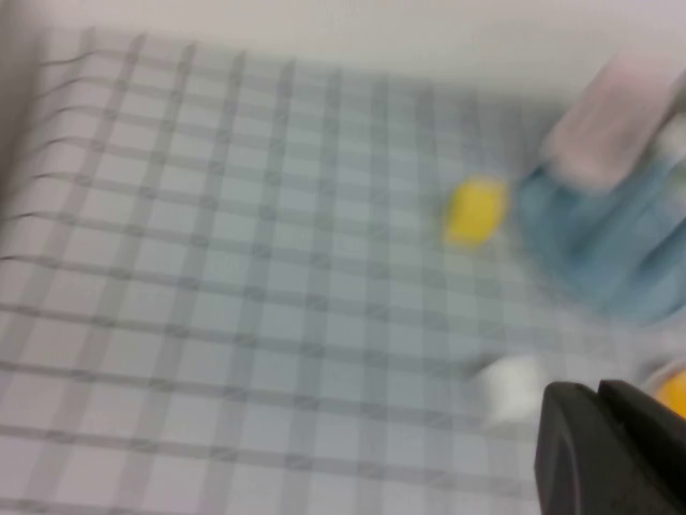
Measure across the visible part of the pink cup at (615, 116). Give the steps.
True size ≈ 7.1 cm
Edges: (584, 91), (648, 143)
Apparent size = √((648 - 584)² + (143 - 91)²) = 82 px
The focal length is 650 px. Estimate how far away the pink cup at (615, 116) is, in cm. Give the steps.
Distance = focal length · true size / apparent size = 650 · 7.1 / 82 = 56.3 cm
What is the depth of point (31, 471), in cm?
41.5
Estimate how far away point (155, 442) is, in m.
0.447
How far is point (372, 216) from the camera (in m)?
0.641
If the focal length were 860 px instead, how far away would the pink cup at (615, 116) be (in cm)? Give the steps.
Distance = focal length · true size / apparent size = 860 · 7.1 / 82 = 74.5 cm
